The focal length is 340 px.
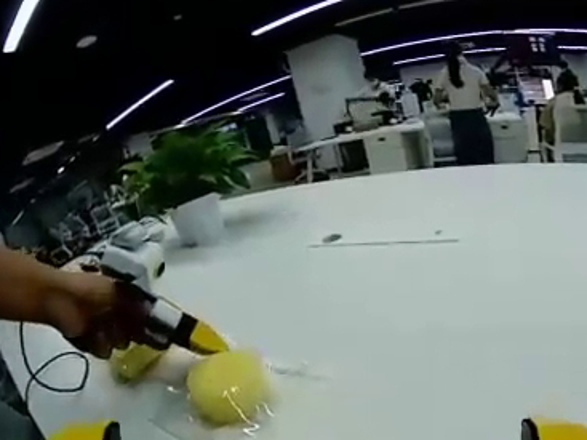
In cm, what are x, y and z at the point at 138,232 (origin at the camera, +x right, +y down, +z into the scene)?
(-18.6, 0.9, 37.4)

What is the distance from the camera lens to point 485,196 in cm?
68.3

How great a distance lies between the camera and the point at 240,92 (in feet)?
19.504

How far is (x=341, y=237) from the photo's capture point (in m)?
0.664

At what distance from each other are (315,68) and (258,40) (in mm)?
1063

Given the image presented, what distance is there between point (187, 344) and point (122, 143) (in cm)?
641.0

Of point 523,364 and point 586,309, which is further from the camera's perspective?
point 586,309

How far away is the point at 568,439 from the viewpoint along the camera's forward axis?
56mm

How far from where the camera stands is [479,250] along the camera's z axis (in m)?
0.456

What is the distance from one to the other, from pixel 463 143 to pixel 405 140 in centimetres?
66.7

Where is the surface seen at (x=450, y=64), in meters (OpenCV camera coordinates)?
(1.192, -1.293, 2.280)

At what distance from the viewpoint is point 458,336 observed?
298 mm

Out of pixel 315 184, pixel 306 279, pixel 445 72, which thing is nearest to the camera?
pixel 306 279

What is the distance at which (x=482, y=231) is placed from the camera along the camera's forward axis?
0.511 meters

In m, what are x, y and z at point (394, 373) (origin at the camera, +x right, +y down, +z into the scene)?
(0.094, 0.142, 0.280)

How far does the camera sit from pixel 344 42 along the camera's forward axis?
506.6cm

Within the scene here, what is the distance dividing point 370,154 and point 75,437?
3291 mm

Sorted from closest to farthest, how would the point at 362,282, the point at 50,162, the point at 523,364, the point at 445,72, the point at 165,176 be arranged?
the point at 523,364 < the point at 362,282 < the point at 165,176 < the point at 445,72 < the point at 50,162

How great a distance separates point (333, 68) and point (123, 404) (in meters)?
5.587

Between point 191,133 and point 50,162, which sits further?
point 50,162

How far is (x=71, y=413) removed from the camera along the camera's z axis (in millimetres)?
337

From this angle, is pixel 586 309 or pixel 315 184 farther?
pixel 315 184

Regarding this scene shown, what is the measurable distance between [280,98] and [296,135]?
748 millimetres
